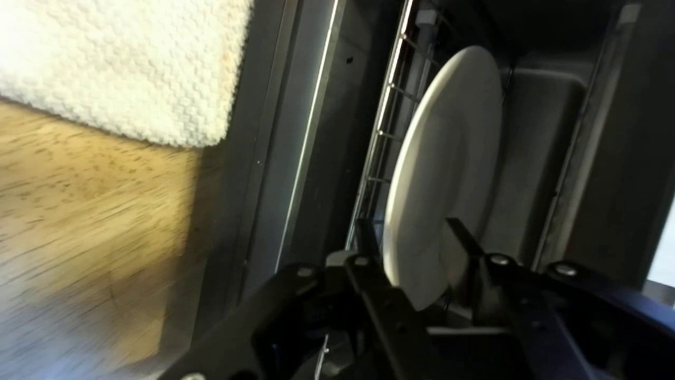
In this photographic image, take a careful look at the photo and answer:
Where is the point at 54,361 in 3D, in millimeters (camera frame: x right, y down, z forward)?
(-134, 80, 183)

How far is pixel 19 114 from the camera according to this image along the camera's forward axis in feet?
0.486

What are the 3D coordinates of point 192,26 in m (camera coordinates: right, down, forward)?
(-0.065, -0.073, 0.171)

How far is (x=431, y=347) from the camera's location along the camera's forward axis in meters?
0.079

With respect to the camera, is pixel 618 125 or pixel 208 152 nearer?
pixel 618 125

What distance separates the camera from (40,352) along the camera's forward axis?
0.177 m

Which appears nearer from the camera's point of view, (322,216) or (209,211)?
(209,211)

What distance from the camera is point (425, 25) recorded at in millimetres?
286

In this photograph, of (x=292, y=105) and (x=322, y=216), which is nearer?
(x=292, y=105)

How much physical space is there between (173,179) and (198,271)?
6.2 cm

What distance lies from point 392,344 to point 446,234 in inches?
3.39

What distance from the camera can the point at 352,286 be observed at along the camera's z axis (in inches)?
4.49

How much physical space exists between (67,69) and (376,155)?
14.1cm

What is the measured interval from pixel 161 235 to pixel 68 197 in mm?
50

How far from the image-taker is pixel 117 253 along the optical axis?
0.193 meters

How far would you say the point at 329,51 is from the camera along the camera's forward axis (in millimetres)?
212

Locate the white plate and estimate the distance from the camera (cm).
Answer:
(449, 148), 25.3 cm

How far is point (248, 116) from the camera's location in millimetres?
204
